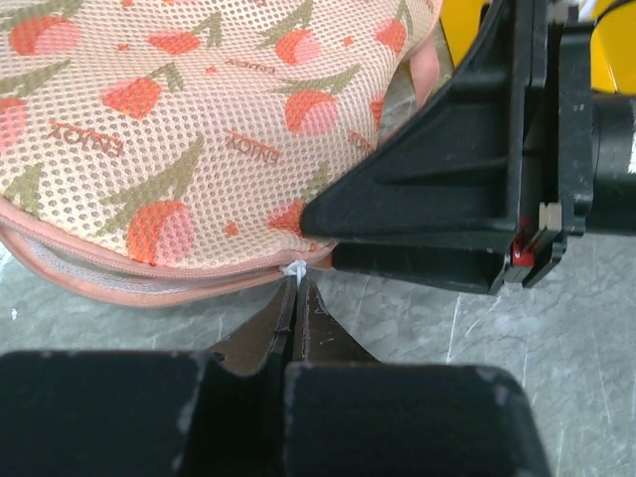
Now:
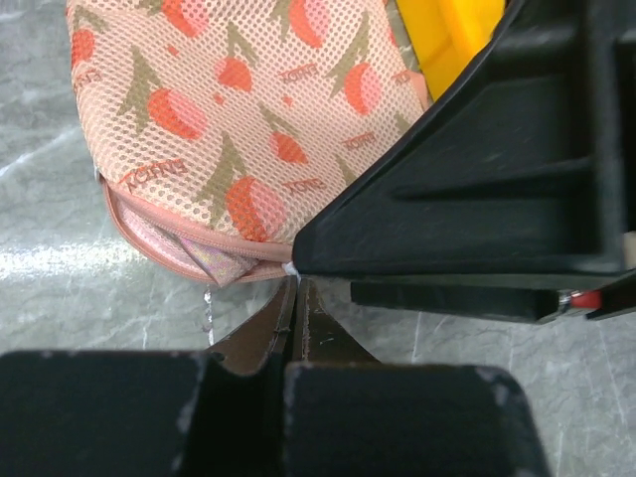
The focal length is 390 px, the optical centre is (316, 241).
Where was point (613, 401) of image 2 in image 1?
[602, 405]
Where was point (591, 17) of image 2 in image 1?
moved
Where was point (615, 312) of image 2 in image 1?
moved
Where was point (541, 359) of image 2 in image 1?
[548, 364]
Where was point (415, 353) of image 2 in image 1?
[450, 353]
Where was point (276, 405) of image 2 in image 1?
on the gripper
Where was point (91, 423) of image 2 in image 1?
on the gripper
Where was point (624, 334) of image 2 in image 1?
[612, 346]
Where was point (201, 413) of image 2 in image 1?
on the gripper
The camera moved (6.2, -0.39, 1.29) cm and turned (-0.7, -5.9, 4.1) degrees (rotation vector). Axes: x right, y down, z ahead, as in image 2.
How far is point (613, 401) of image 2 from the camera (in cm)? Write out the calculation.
Match in image 1: (602, 405)
Lens distortion: small
Corrected for the turn = (602, 405) rotated by (0.7, 5.9, -4.1) degrees = (680, 390)
Disparity in x = 680 − 613 = 67 px
Pixels from centre = 680 − 316 = 364 px
Depth = (focal length × move right − pixels from centre × move ahead) ÷ disparity = (390 × 6.2 − 364 × 1.29) ÷ 67 = (2418 − 469.56) ÷ 67 = 1948.44 ÷ 67 = 29.1 cm
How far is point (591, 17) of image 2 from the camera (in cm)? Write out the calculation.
Match in image 1: it moved, so can't triangulate
Depth by eye ≈ 8.5 cm
